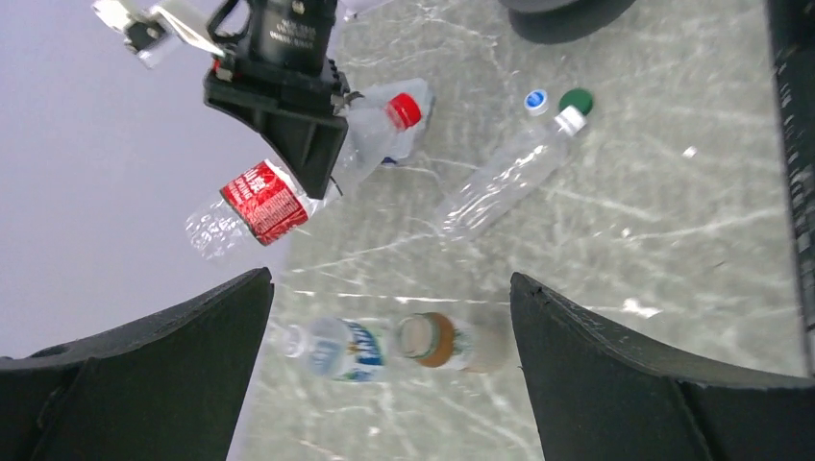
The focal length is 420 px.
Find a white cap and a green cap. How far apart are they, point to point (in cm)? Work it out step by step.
White cap: pixel (535, 101), depth ~ 55.3 cm
Green cap: pixel (579, 98), depth ~ 52.3 cm
Offset across the image ~ 4.6 cm
Depth offset = 55.3 - 52.3 = 3.0 cm
Total distance = sqrt(offset across the image**2 + depth offset**2) = sqrt(4.6**2 + 3.0**2) = 5.5 cm
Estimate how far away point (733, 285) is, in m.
0.382
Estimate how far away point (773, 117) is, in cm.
40.7
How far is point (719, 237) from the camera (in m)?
0.400
